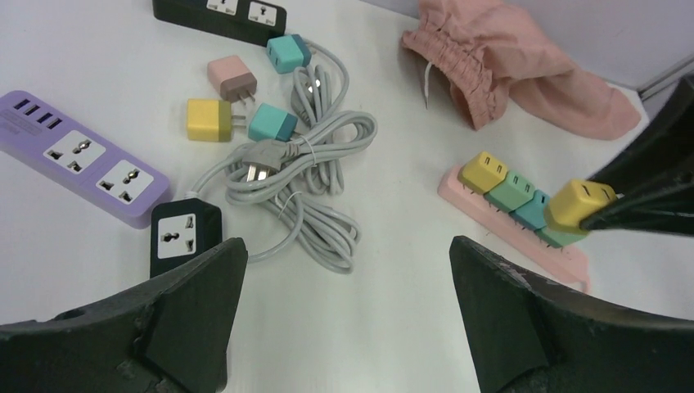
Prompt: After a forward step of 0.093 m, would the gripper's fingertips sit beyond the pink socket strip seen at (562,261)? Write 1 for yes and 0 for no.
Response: 0

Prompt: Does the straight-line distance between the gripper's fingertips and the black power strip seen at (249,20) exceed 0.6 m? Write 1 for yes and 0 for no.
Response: 0

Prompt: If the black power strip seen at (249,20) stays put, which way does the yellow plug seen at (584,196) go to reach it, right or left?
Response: left

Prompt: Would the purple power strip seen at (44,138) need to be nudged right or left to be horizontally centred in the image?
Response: right

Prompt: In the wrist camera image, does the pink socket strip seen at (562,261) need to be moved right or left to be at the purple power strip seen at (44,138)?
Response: left

